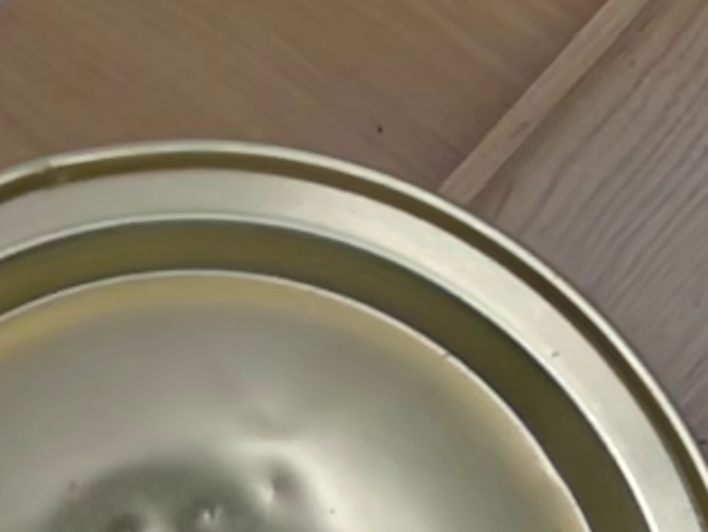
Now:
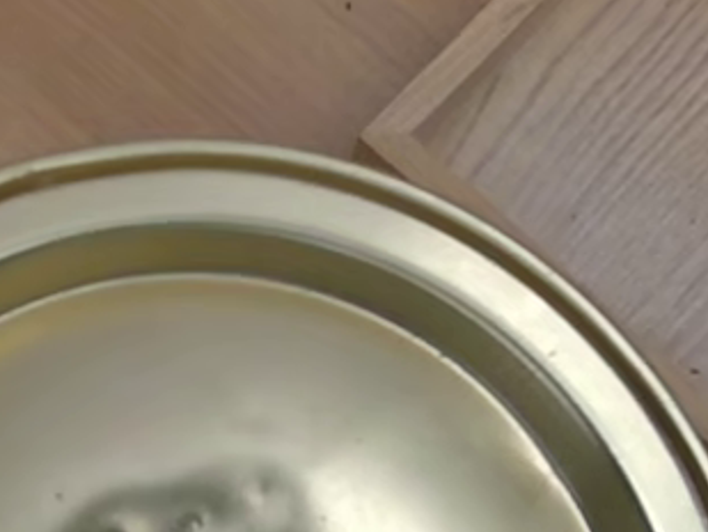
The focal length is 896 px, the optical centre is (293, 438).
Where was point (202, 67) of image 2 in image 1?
hidden
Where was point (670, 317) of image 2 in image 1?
[679, 391]
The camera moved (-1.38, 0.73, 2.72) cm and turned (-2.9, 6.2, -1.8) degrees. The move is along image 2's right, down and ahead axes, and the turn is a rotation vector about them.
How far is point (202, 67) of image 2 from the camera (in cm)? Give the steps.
Same point in image 1: hidden, so can't triangulate
Depth: about 21.7 cm
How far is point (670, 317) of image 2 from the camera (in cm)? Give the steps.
Same point in image 1: (679, 391)
Lens distortion: small
With the camera's turn undone = (679, 391) rotated by (2.9, -6.2, 1.8) degrees = (572, 358)
Parallax in x = 572 - 670 = -98 px
Pixels from centre = 572 - 293 = 279 px
Depth = (focal length * move right - pixels from centre * move ahead) / parallax = (896 * (-1.38) - 279 * 2.72) / (-98) = (-1236.48 - 758.88) / (-98) = -1995.36 / (-98) = 20.4 cm
